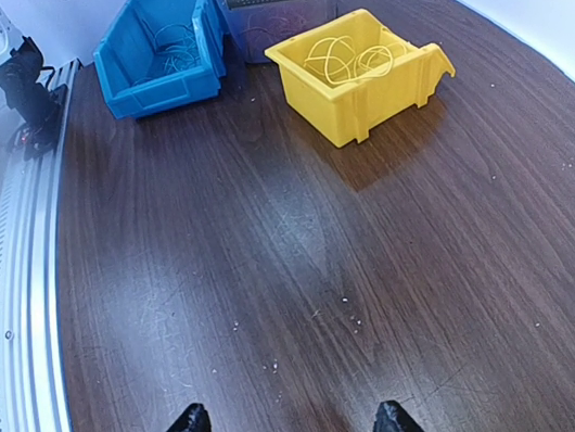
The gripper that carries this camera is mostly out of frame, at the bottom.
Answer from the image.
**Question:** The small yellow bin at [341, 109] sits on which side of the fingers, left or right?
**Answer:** right

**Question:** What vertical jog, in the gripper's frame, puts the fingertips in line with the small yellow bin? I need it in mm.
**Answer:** up: 55

